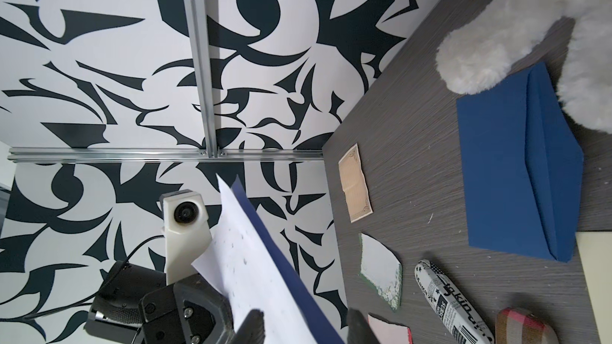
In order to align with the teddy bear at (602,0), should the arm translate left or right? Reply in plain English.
To bring the tool in line with the teddy bear at (602,0), nudge it right.
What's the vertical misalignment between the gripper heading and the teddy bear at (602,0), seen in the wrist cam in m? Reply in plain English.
Aligning the fingers with the teddy bear at (602,0), as seen in the wrist camera, takes a vertical move of 0.12 metres up.
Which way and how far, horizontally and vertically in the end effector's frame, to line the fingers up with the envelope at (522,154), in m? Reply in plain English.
To line the gripper up with the envelope at (522,154) in its own frame, it should move 0.27 metres right and 0.03 metres down.
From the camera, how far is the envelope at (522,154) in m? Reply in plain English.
The camera sees the envelope at (522,154) at a depth of 0.32 metres.
